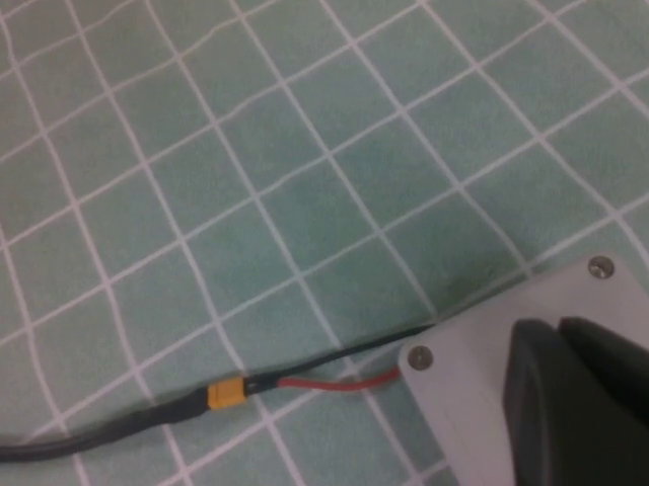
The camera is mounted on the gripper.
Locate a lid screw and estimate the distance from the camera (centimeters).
[416, 356], 18.4 cm
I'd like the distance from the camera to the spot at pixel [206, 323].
26.9 cm.
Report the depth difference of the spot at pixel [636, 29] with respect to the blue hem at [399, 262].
I don't see the blue hem anywhere in the frame.
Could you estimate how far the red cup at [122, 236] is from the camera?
I can't see the red cup here.
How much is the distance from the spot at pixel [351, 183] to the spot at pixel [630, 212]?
11.6 cm.
